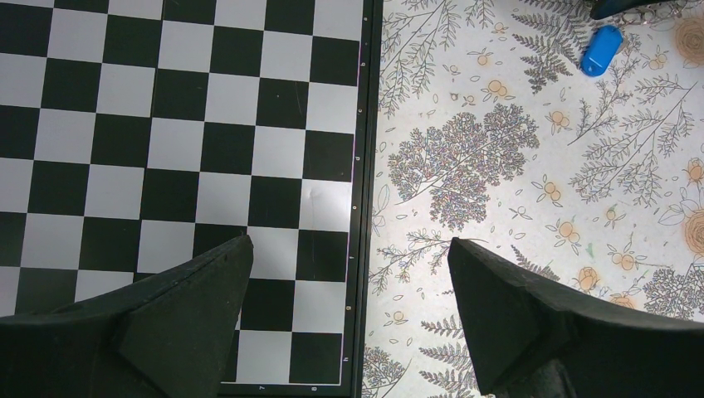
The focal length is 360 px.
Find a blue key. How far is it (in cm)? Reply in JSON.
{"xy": [607, 39], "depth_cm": 30.0}
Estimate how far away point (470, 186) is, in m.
0.287
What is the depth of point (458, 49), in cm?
29.4
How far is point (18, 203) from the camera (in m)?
0.234
